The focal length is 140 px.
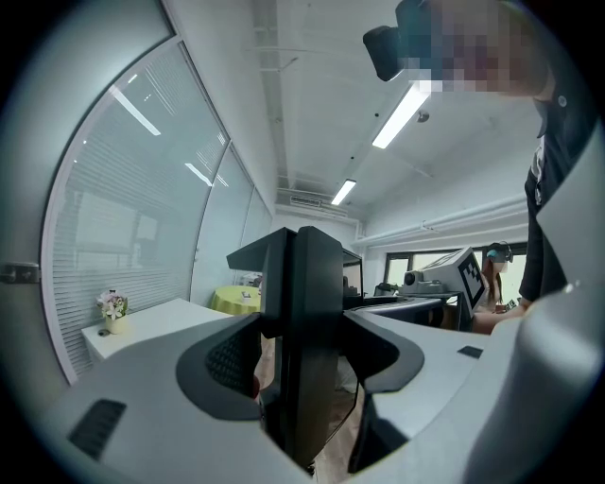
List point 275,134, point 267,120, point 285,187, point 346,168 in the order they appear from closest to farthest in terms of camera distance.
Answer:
point 267,120 < point 275,134 < point 346,168 < point 285,187

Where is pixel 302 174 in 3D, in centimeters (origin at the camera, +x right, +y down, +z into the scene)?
(1.1, -176.3, 344.3)

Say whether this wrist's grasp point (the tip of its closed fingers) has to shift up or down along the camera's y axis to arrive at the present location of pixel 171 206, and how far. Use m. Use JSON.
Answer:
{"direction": "up", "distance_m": 0.307}

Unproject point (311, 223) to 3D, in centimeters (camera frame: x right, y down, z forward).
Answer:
(28.9, -62.8, 456.0)

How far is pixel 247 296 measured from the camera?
4.570 ft

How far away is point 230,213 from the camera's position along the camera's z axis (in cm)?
166.3

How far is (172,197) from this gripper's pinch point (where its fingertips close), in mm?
1175

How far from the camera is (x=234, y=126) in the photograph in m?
1.184

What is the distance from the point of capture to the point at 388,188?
302.6cm

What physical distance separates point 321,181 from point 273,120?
200.6cm

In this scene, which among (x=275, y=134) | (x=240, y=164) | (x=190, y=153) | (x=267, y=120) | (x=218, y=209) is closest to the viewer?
(x=190, y=153)

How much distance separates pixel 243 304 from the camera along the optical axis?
4.279 ft

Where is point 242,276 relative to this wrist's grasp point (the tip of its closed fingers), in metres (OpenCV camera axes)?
(-1.093, 0.555, 2.315)

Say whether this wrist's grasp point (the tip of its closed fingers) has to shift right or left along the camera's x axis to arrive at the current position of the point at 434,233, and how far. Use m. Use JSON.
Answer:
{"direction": "right", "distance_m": 2.499}

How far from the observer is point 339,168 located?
2.965 metres

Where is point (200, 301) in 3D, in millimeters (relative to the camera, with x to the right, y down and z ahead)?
(-1052, 604, 1232)

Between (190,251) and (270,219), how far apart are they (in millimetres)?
3125

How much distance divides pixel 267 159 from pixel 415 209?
308.8cm

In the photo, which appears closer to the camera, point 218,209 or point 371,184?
point 218,209

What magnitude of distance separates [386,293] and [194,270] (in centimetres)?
357.0

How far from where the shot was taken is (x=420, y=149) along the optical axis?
5.453ft

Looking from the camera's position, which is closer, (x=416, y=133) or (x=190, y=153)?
(x=190, y=153)

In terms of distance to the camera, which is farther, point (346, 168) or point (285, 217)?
point (285, 217)

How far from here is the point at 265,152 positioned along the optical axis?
90.88 inches

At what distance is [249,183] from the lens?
6.753 ft

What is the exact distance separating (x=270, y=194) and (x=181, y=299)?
3010 millimetres

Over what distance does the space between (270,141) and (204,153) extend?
1940mm
